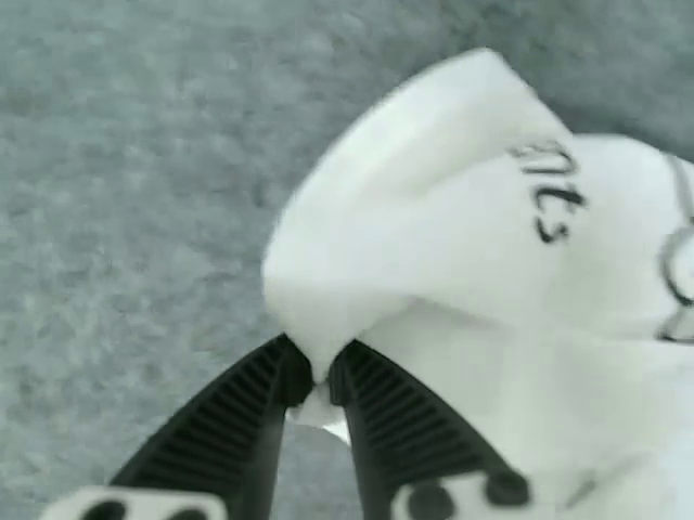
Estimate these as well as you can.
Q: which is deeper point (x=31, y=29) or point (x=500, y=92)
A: point (x=31, y=29)
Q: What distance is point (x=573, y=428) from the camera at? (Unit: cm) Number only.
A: 14.6
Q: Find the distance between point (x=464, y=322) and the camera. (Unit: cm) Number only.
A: 14.0
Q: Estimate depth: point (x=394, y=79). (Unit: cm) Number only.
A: 16.5
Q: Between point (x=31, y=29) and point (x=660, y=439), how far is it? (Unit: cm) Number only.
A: 24.1
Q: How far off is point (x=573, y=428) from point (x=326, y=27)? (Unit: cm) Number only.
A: 14.9
